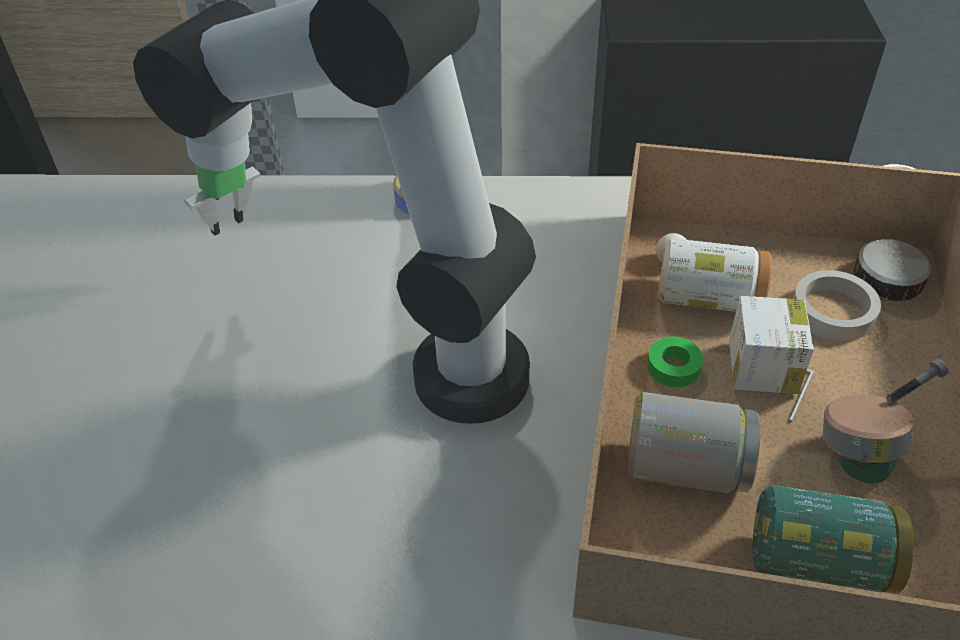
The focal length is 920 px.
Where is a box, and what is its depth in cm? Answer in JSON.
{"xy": [770, 344], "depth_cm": 98.6}
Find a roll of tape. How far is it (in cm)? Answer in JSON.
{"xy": [674, 372], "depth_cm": 103.9}
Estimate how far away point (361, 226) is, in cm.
126.8
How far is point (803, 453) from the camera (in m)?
0.980
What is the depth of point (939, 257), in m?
1.169
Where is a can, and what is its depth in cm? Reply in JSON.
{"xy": [893, 269], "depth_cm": 112.7}
